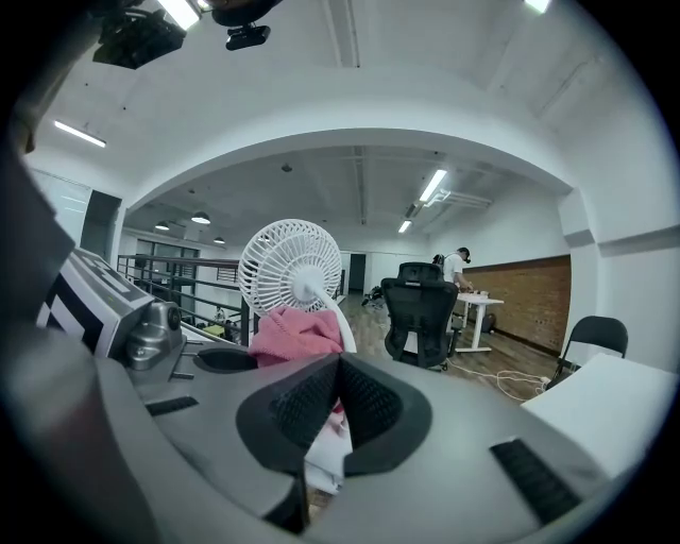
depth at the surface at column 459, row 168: 2.23 m.
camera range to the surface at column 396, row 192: 3.87 m.
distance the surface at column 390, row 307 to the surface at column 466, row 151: 1.52 m.
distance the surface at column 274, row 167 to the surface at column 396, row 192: 3.08 m.
